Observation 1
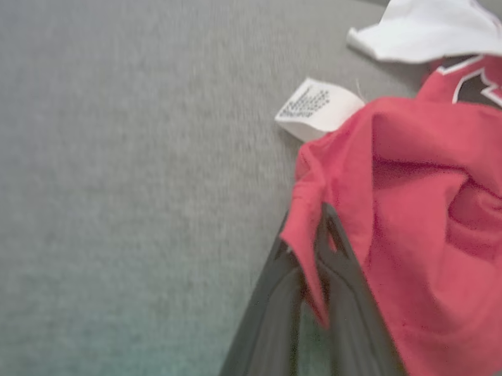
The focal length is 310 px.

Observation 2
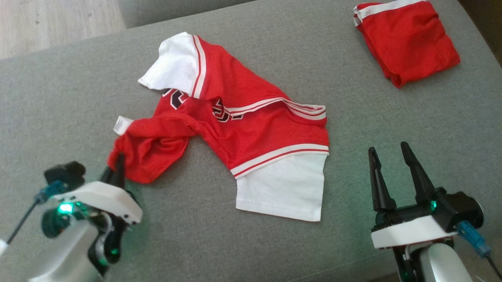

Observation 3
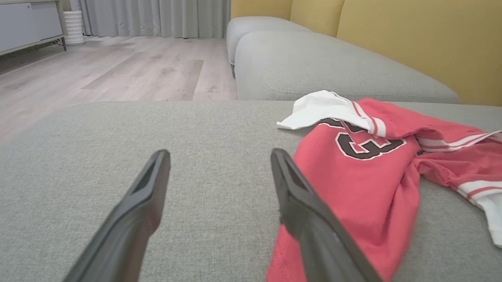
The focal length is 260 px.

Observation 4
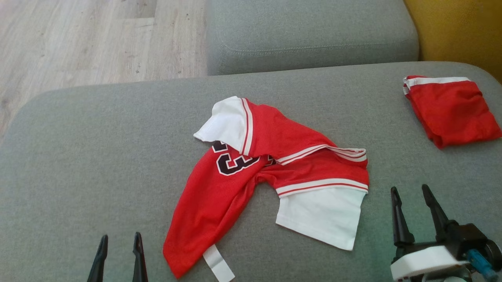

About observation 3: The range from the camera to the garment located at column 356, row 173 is 10.4 inches.
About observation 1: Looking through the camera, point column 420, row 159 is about 4.1 inches away.
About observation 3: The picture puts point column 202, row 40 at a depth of 127.4 inches.
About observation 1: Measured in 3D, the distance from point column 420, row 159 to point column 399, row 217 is 1.0 inches.
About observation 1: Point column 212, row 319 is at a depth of 3.8 inches.
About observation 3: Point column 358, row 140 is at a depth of 12.2 inches.
